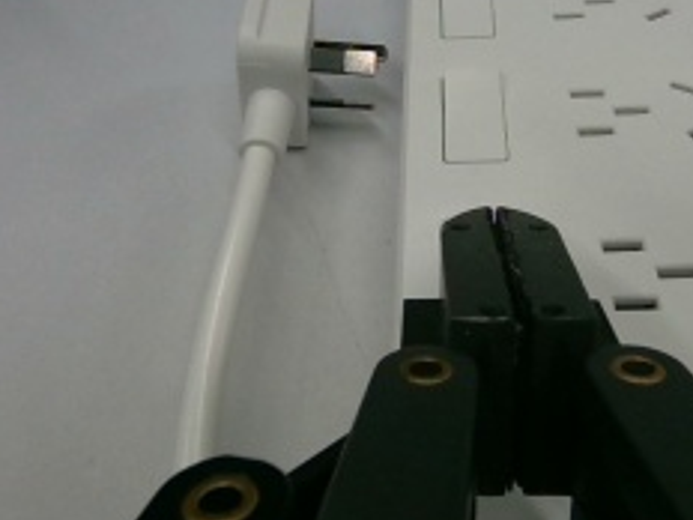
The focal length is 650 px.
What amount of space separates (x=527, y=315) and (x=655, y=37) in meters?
0.109

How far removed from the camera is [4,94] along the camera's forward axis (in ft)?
0.691

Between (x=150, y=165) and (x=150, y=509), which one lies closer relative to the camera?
(x=150, y=509)

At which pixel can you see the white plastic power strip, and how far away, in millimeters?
(640,147), 128 millimeters

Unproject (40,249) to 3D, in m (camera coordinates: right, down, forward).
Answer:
(-0.074, -0.003, 0.170)

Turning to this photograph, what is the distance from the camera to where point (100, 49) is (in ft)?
0.717

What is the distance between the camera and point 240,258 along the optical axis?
0.436ft

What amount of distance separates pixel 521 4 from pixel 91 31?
0.474ft

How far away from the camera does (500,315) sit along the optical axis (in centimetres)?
7.6

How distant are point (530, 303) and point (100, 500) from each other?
0.308ft

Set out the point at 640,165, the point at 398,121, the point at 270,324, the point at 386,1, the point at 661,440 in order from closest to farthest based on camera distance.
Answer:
the point at 661,440
the point at 640,165
the point at 270,324
the point at 398,121
the point at 386,1

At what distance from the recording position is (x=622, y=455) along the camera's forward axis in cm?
6.0

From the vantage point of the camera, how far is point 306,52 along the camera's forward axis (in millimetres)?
156

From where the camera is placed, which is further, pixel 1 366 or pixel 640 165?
pixel 1 366

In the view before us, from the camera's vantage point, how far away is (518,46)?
15.3 centimetres

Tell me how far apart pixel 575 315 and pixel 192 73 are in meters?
0.164

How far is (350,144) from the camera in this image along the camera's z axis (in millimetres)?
176

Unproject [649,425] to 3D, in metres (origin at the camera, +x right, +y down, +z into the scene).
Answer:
(0.029, 0.016, 0.060)
